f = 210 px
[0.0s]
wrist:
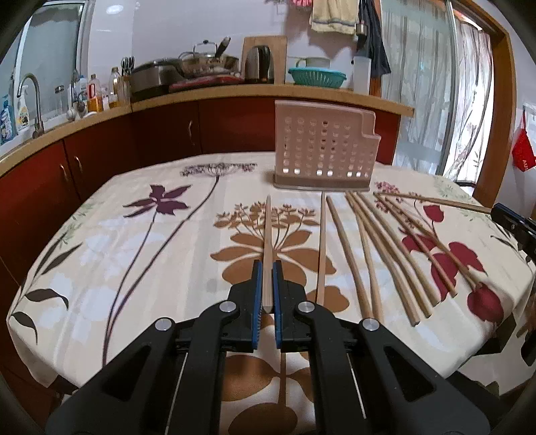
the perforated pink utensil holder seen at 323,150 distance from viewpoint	12.3 inches
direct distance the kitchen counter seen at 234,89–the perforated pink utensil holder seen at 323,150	18.8 inches
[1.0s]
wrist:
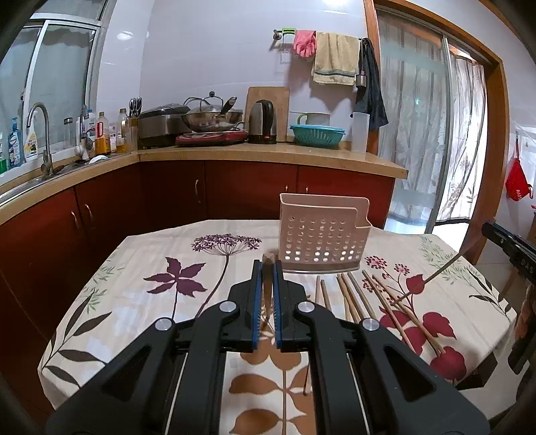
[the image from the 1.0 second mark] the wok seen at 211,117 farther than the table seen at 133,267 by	18.9 inches
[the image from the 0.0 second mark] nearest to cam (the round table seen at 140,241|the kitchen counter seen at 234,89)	The round table
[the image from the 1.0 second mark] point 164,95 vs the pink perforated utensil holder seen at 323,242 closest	The pink perforated utensil holder seen at 323,242
